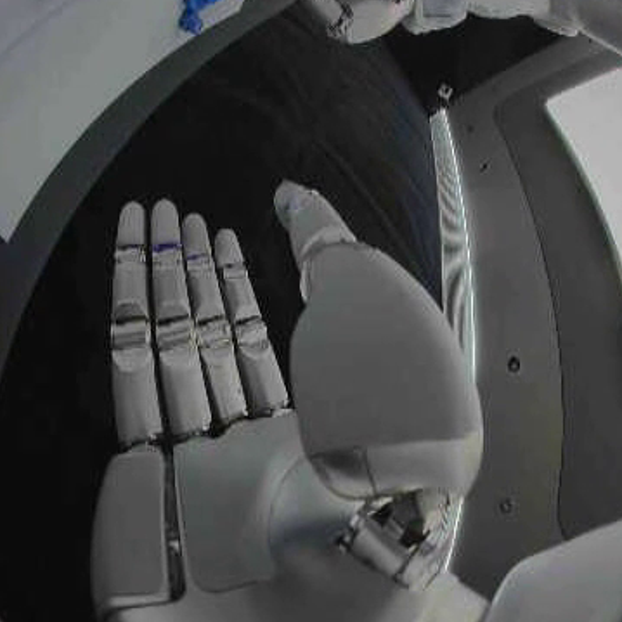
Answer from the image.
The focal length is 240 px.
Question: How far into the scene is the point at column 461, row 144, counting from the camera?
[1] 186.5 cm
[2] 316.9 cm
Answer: 1

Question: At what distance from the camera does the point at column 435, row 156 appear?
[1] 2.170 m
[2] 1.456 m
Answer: 1

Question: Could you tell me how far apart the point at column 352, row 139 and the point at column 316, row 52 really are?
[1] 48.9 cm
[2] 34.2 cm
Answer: 1

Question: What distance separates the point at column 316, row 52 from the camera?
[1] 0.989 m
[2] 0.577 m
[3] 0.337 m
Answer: 1

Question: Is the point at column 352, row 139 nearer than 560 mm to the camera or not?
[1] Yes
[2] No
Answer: 2

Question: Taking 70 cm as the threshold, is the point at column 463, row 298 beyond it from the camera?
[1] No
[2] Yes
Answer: 2

